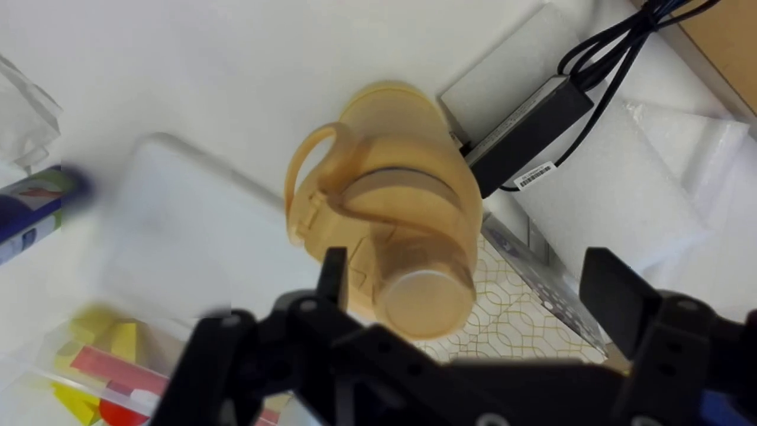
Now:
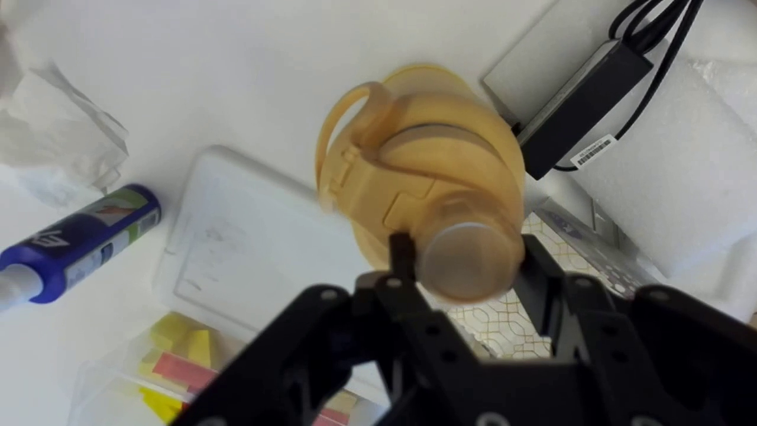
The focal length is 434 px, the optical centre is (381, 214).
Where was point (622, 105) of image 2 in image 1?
[563, 136]
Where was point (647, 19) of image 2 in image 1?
[592, 60]
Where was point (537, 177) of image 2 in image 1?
[484, 197]
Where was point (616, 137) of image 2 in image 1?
[556, 164]
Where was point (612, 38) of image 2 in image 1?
[561, 73]
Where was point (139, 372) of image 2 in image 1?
[53, 366]
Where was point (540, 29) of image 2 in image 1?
[496, 56]
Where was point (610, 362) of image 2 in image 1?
on the gripper
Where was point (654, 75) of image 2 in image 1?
[593, 112]
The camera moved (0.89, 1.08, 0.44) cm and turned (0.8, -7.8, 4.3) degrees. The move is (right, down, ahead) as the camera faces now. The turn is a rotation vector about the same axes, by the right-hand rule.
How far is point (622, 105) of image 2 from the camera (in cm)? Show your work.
Same point in image 1: (563, 136)
Lens distortion: small
Without the rotation = (563, 136) rotated by (-0.8, 7.8, -4.3) degrees = (630, 120)
Parallax in y = 120 - 105 = 15 px
Pixels from centre = 120 - 214 = -94 px
Depth = (focal length * move down - pixels from centre * move ahead) / parallax = (434 * 1.08 - (-94) * 0.44) / 15 = (468.72 - (-41.36)) / 15 = 510.08 / 15 = 34.0 cm
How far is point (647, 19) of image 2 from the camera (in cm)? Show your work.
Same point in image 1: (592, 60)
Lens distortion: small
Without the rotation = (592, 60) rotated by (-0.8, 7.8, -4.3) degrees = (656, 36)
Parallax in y = 36 - 19 = 17 px
Pixels from centre = 36 - 214 = -178 px
Depth = (focal length * move down - pixels from centre * move ahead) / parallax = (434 * 1.08 - (-178) * 0.44) / 17 = (468.72 - (-78.32)) / 17 = 547.04 / 17 = 32.2 cm
